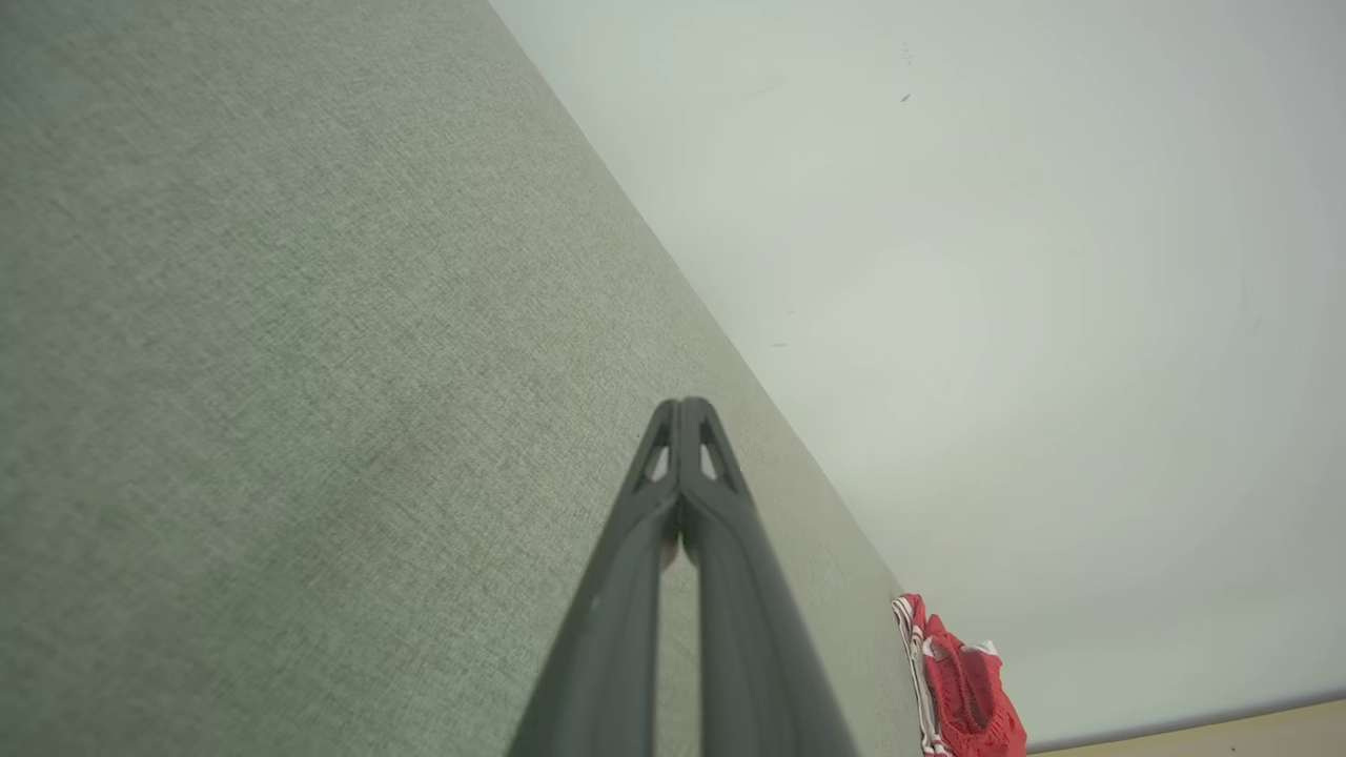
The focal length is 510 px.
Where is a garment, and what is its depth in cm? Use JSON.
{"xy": [970, 718], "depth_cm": 48.5}
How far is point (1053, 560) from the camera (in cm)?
84.1
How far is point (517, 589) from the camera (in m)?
0.191
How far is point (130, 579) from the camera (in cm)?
11.0
